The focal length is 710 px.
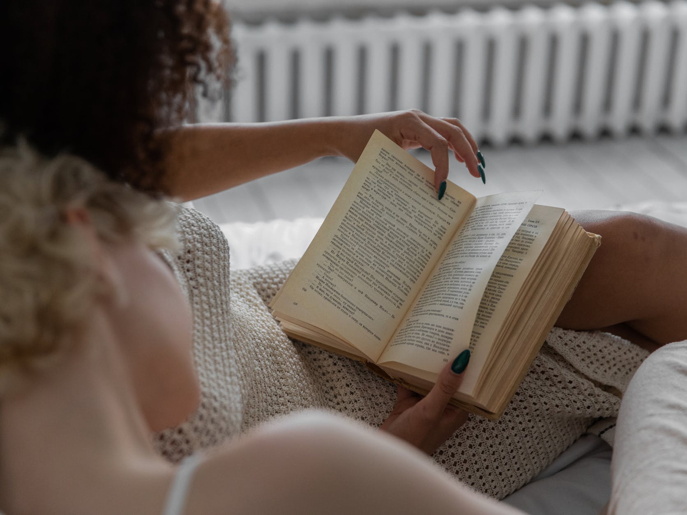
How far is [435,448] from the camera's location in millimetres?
857

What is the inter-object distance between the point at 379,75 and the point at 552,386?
76.8 inches

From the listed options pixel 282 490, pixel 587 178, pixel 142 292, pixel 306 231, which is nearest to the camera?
pixel 282 490

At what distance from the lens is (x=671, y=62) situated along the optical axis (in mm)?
2917

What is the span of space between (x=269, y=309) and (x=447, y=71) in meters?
1.95

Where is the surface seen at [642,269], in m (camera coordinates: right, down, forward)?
(0.39, 0.02, 0.93)

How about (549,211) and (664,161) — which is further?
(664,161)

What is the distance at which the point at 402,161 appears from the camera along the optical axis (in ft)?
3.03

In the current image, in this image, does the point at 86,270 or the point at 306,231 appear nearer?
the point at 86,270

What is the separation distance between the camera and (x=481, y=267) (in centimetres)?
80

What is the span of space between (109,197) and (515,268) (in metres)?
0.48

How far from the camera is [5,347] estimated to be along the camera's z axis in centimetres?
44

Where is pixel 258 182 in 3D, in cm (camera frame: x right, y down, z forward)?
(-33, -29, 274)

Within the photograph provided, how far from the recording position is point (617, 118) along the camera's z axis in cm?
289

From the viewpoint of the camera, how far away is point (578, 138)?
301 centimetres

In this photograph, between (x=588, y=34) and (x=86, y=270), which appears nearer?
(x=86, y=270)

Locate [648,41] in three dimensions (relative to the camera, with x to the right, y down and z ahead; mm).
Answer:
(1199, -850, 2778)

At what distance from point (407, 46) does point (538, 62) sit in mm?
530

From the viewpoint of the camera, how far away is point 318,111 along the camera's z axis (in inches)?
108

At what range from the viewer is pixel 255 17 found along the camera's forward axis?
267 cm

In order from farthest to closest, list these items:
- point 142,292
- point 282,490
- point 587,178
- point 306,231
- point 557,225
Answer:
point 587,178 → point 306,231 → point 557,225 → point 142,292 → point 282,490

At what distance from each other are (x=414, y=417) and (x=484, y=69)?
86.4 inches

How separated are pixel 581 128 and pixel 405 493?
274cm
